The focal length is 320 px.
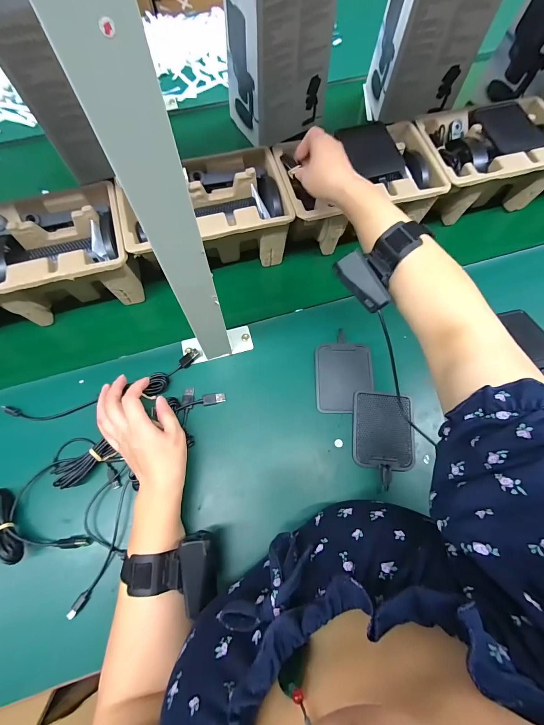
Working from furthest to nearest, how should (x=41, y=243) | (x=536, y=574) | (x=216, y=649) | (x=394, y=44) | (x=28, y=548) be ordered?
(x=394, y=44) > (x=41, y=243) > (x=28, y=548) > (x=216, y=649) > (x=536, y=574)

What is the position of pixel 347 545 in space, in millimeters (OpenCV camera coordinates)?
(59, 142, 244)

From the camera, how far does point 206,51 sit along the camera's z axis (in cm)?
70.0

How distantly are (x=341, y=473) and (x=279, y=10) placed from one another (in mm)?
636

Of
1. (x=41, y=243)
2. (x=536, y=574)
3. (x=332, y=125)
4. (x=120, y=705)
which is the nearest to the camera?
(x=536, y=574)

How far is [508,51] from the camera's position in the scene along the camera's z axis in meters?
0.591

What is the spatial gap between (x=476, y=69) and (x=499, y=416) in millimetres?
815

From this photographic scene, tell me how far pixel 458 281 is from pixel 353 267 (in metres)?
0.104

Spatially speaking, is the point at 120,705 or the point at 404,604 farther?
the point at 120,705

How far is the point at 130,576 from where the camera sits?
31.4cm

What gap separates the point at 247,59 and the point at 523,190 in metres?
0.499

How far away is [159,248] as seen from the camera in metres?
0.240

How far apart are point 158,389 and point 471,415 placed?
0.357m

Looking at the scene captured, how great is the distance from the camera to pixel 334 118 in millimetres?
705

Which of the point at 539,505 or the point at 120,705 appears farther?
the point at 120,705

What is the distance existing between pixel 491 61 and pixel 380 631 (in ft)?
3.095

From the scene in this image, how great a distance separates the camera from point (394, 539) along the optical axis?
0.236 m

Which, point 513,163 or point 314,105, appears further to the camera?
point 314,105

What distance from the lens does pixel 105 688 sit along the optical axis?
28.3 centimetres

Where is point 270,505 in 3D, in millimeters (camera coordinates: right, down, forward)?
(-2, 180, 395)

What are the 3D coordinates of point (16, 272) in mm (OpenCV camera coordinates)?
(-306, -109, 379)

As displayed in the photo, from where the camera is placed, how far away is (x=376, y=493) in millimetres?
389

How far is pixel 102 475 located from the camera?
15.50 inches
